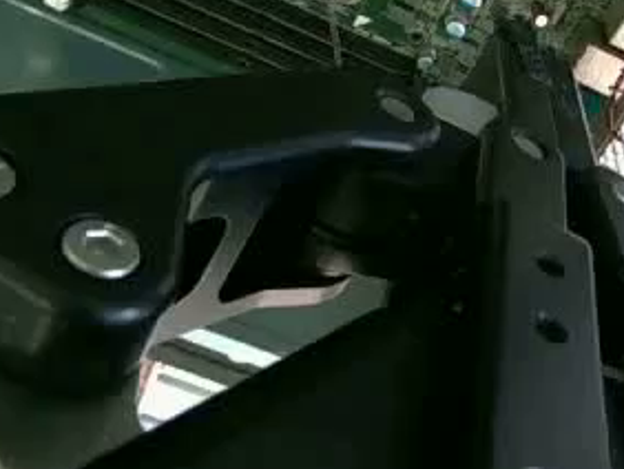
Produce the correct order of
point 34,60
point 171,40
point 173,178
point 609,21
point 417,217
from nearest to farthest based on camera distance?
point 173,178
point 417,217
point 609,21
point 34,60
point 171,40

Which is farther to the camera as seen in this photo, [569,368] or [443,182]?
[443,182]

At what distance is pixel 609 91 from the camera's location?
13.11 inches

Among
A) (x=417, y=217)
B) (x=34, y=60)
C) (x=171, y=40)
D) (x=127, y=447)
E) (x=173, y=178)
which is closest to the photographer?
(x=127, y=447)

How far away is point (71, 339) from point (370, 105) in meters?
0.05

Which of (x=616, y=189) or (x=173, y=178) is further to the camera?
(x=616, y=189)

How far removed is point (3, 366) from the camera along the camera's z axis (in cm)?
7.8

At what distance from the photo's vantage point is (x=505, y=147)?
0.381 ft

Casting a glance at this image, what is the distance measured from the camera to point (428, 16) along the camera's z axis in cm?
35.7

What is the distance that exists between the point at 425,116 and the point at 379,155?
12 mm

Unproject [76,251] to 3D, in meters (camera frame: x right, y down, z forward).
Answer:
(-0.019, 0.001, 0.078)

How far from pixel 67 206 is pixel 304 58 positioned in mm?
307

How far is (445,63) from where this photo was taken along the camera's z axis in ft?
1.21

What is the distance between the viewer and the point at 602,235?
0.375 ft

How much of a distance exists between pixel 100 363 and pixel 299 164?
0.04 meters

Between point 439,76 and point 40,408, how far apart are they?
31.6 centimetres

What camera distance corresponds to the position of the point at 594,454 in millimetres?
72

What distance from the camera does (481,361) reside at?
0.08m

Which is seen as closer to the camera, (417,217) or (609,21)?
(417,217)

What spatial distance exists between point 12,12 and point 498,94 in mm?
289

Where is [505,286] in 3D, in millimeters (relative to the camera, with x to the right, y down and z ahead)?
(19, 5, 88)

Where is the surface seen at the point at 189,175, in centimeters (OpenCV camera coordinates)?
(-1.2, -0.6, 9.1)

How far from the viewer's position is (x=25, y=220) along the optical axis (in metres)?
0.08
